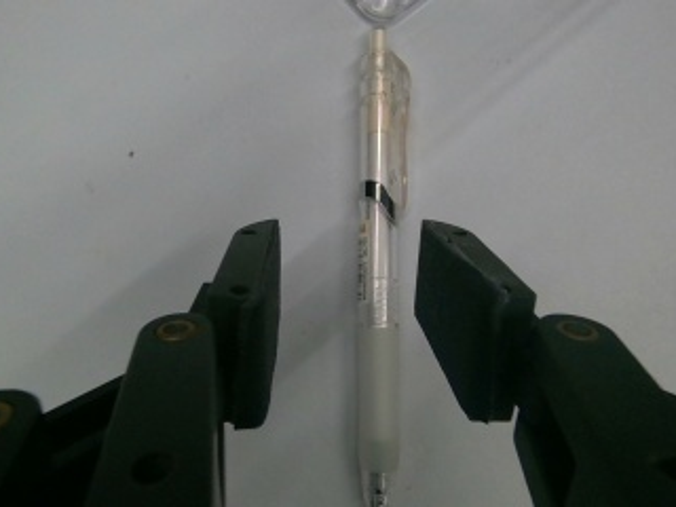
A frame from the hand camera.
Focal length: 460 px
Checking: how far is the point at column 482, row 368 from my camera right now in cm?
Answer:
~8.3 cm.
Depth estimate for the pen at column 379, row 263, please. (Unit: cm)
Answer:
~14.2 cm.
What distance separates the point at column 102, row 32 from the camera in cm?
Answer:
~14.6 cm.
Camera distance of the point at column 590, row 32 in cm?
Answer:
~16.4 cm.
